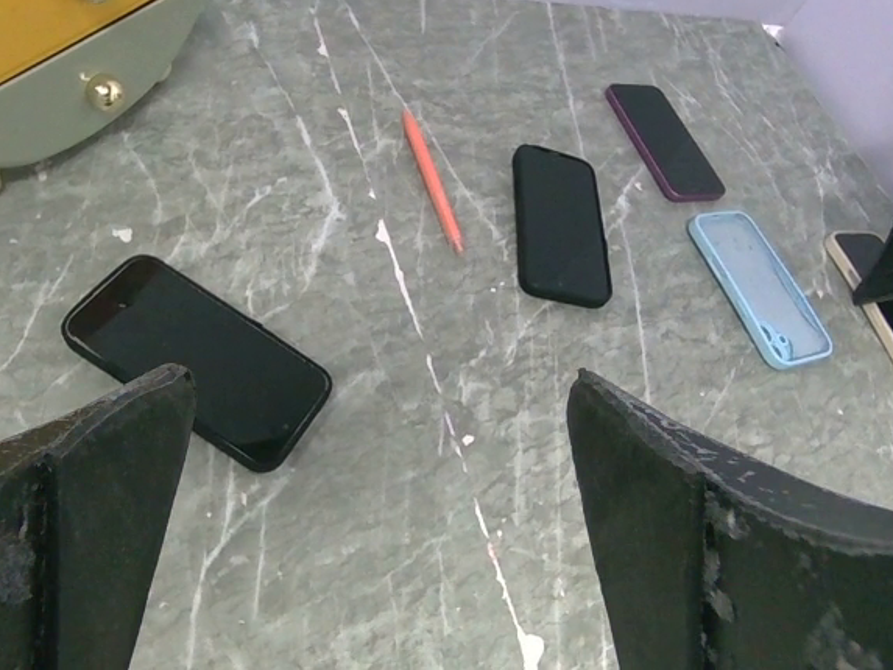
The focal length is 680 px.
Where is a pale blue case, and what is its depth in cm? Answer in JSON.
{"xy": [786, 331], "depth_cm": 57.3}
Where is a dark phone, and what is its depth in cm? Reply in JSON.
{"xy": [557, 201], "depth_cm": 55.7}
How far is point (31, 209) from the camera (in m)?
0.427
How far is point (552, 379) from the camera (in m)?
0.478
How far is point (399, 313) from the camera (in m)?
0.469
